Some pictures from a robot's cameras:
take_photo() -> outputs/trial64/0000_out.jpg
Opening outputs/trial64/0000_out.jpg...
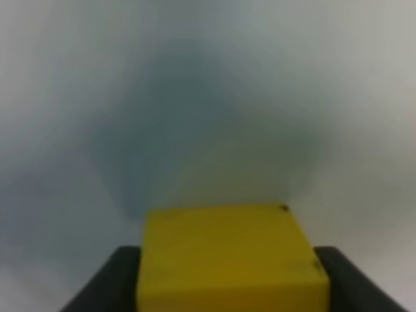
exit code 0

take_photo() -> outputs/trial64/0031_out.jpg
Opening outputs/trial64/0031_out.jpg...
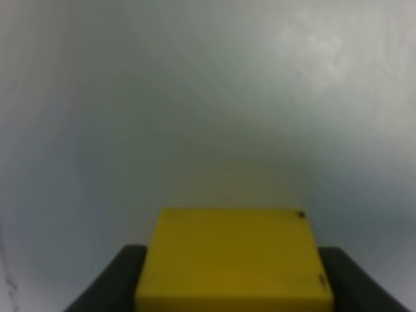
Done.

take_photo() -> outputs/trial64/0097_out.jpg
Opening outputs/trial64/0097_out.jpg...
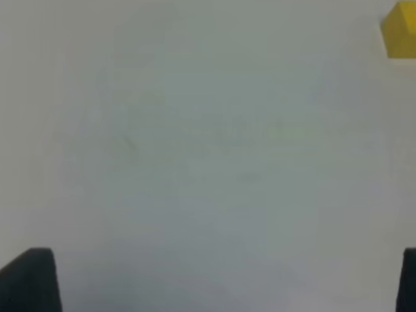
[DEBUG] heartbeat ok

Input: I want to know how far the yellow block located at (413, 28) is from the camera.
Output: around 44 cm
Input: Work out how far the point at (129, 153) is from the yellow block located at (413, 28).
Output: around 28 cm
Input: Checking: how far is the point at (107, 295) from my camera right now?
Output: around 34 cm
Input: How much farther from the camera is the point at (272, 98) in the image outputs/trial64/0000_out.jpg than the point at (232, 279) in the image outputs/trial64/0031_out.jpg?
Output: 3 cm
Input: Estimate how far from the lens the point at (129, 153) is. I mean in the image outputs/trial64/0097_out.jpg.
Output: around 39 cm
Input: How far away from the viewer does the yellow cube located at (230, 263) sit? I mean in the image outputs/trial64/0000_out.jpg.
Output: around 11 cm
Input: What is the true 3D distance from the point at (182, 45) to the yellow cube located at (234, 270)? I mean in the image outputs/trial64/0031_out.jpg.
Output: around 6 cm
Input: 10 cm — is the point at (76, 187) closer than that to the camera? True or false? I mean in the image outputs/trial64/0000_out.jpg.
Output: false
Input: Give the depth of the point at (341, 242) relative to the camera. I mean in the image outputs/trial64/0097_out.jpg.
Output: around 38 cm
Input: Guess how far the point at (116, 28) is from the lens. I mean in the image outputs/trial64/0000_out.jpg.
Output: around 13 cm
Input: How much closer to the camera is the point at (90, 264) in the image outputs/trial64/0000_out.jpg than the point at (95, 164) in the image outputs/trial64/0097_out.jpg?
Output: 24 cm
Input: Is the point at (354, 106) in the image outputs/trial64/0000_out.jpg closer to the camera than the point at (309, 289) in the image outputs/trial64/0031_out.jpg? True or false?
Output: false
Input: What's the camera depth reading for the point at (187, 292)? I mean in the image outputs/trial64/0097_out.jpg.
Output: around 35 cm
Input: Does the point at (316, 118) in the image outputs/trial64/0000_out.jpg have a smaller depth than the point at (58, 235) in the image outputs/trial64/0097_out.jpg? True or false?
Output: true
